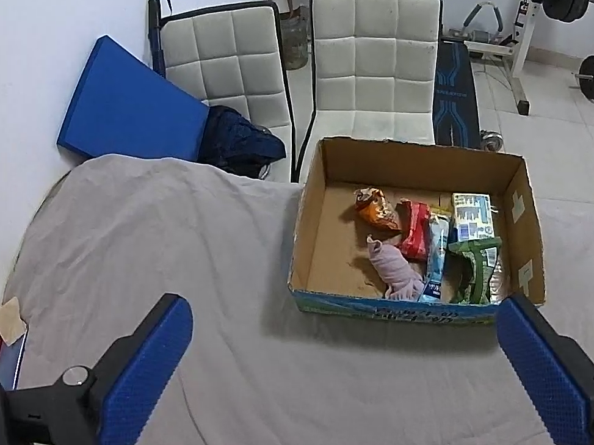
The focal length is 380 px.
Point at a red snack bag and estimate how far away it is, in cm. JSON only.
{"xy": [412, 246], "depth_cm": 46.9}
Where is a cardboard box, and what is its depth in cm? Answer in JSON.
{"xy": [334, 277], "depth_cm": 46.1}
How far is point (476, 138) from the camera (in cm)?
126.3
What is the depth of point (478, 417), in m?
0.329
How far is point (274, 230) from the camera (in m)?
0.497
